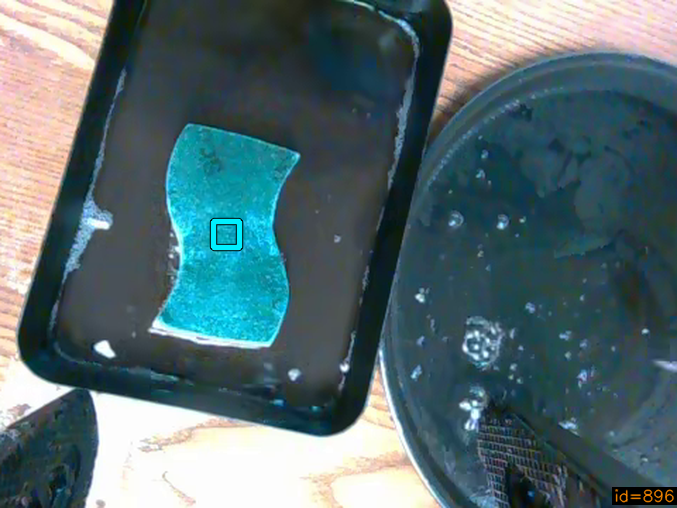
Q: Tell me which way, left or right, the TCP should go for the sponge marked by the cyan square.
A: Left, I think.
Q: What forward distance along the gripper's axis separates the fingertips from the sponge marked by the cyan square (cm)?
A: Around 18.3 cm to go.
